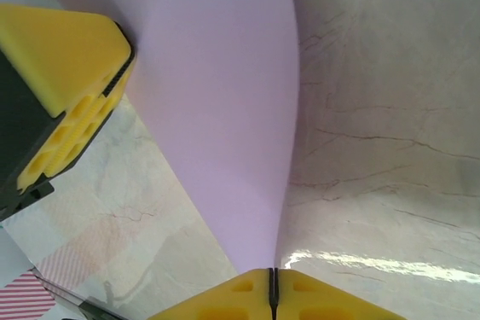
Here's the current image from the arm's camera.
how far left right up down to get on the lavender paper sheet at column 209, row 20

Left by 0.020m, then up by 0.066m

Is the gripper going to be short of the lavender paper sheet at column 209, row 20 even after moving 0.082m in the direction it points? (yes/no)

No

